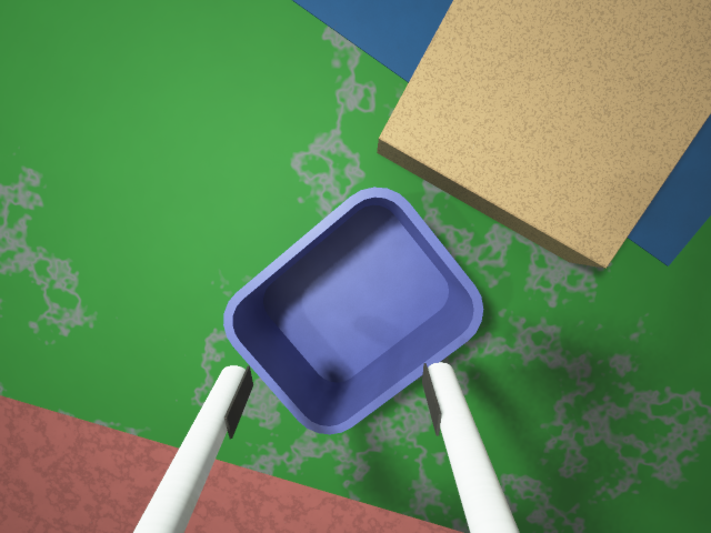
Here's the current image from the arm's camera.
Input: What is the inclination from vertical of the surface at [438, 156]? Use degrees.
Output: 90
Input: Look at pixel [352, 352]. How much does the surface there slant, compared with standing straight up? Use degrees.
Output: 90
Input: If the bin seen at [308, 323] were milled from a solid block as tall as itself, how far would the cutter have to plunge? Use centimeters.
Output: 5.3
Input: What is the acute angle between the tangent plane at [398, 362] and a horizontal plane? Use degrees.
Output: 90
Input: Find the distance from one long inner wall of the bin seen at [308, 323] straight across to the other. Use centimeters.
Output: 9.3
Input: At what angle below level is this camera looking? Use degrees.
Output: 83
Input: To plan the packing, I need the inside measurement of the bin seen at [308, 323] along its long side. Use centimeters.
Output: 11.9
